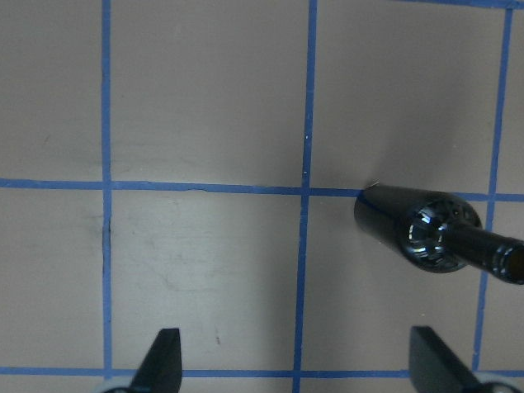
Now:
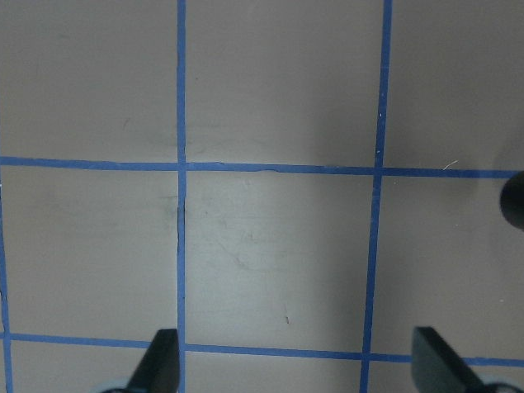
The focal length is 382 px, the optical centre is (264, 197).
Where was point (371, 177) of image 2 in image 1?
[299, 197]
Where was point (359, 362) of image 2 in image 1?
[290, 379]
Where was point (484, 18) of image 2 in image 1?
[402, 47]
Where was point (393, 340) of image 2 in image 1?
[322, 356]
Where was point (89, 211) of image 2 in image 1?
[6, 233]
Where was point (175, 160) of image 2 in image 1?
[99, 179]
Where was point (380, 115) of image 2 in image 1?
[306, 136]
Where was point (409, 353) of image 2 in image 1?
[338, 369]
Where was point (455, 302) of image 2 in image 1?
[380, 317]
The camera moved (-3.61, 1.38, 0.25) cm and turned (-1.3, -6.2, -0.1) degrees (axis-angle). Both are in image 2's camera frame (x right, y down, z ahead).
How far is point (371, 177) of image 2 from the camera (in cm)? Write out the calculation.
Match in image 1: (299, 197)
Lens distortion: small
With the camera's turn undone = (299, 197) rotated by (1.3, 6.2, 0.1) degrees = (341, 188)
Disparity in x = 341 - 371 = -30 px
Pixels from centre = 341 - 264 = 77 px
Depth = (focal length × move right - pixels from centre × move ahead) / disparity = (382 × (-3.61) - 77 × 0.25) / (-30) = (-1379.02 - 19.25) / (-30) = -1398.27 / (-30) = 46.6 cm
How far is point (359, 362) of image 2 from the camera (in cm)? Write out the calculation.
Match in image 1: (290, 379)
Lens distortion: small
With the camera's turn undone = (290, 379) rotated by (1.3, 6.2, 0.1) degrees = (331, 371)
Disparity in x = 331 - 359 = -28 px
Pixels from centre = 331 - 264 = 67 px
Depth = (focal length × move right - pixels from centre × move ahead) / disparity = (382 × (-3.61) - 67 × 0.25) / (-28) = (-1379.02 - 16.75) / (-28) = -1395.77 / (-28) = 49.8 cm
